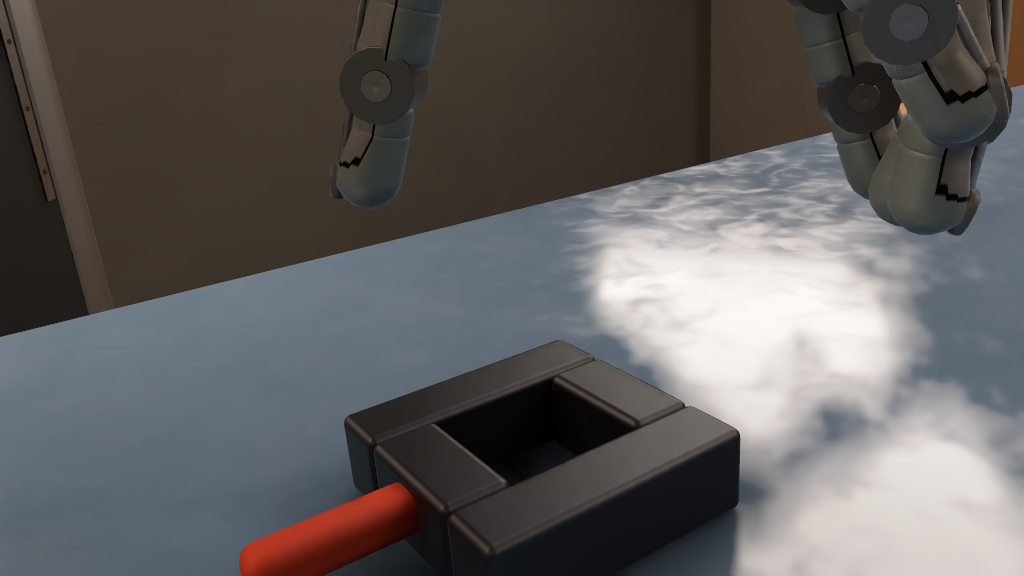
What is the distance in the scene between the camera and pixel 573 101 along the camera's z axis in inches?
109.26

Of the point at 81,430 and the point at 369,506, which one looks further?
the point at 81,430

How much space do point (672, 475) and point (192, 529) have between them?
152 millimetres

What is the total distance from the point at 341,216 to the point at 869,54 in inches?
91.42

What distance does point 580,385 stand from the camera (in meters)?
0.284

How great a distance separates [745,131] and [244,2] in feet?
5.410

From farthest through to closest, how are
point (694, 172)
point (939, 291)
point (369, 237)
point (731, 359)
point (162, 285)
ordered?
point (369, 237)
point (162, 285)
point (694, 172)
point (939, 291)
point (731, 359)

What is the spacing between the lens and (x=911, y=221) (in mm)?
174

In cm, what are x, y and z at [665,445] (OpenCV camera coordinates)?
(4.4, 4.5, 24.6)

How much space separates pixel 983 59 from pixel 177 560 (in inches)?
9.66

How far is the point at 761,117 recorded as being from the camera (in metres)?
2.815

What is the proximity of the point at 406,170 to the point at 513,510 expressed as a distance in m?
2.353

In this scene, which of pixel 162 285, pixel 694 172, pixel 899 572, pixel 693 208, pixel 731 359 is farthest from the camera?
pixel 162 285

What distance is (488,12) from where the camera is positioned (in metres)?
2.526

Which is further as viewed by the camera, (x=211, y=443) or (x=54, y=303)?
(x=54, y=303)

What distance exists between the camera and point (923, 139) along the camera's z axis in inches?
6.59

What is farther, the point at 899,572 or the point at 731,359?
the point at 731,359

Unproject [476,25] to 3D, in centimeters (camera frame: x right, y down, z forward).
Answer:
(-10.5, -77.3, 251.6)

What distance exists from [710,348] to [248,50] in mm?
2075

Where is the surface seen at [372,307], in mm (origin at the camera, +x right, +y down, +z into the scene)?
(-72, 10, 440)

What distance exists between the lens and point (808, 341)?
36.6cm

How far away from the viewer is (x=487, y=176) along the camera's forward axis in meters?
2.675

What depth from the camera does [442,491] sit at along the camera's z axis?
23.3 centimetres
